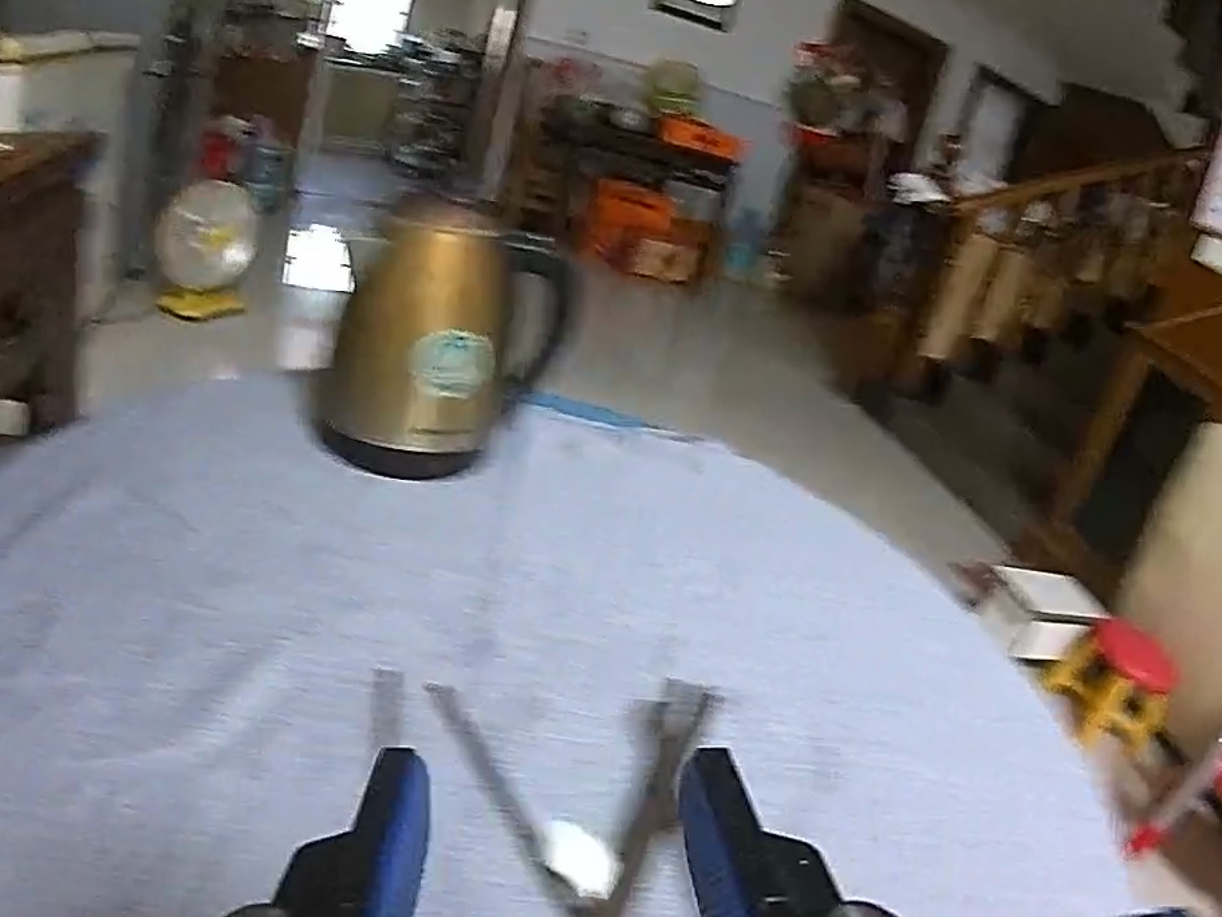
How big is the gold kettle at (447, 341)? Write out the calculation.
Actual size ≈ 21.5 cm
Endpoints: (394, 476), (495, 222)
Size in pixels = √((495 − 394)² + (476 − 222)²) = 273 px
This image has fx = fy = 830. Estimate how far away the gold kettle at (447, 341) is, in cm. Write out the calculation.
Distance from the camera = focal length × actual size ÷ size in pixels = 830 × 21.5 ÷ 273 = 65.4 cm
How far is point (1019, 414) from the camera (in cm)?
281.1
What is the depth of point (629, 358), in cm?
292.9
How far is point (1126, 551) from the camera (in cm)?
195.8
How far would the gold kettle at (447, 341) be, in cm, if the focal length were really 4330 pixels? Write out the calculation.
Distance from the camera = focal length × actual size ÷ size in pixels = 4330 × 21.5 ÷ 273 = 341.0 cm
